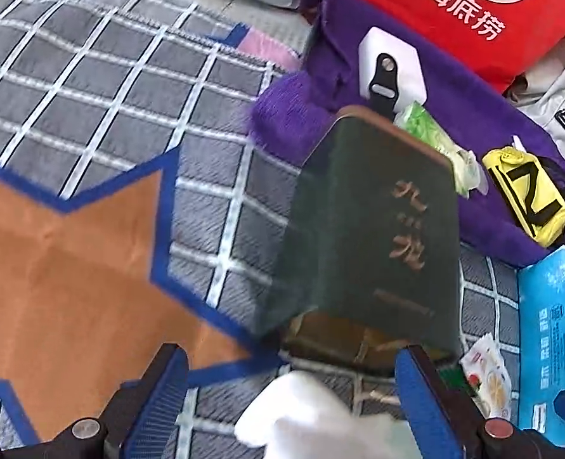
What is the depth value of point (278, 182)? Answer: 0.229 m
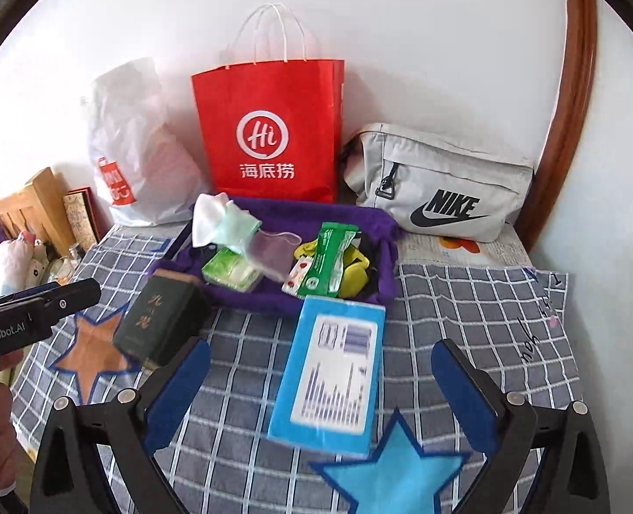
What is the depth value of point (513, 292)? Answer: 0.360 m
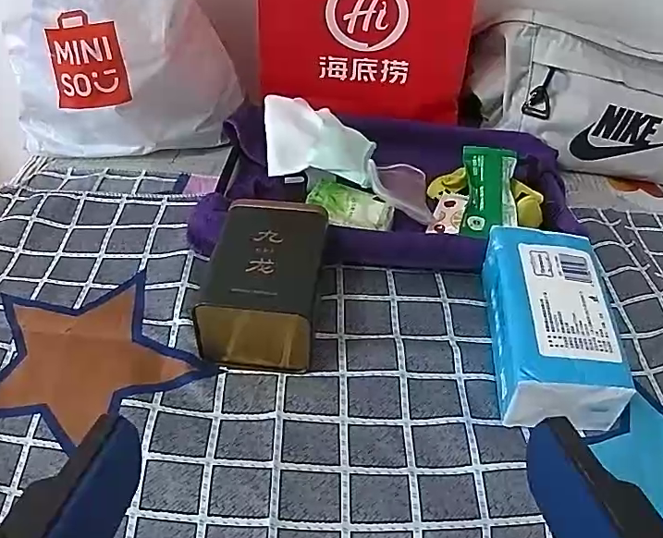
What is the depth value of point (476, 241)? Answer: 0.467 m
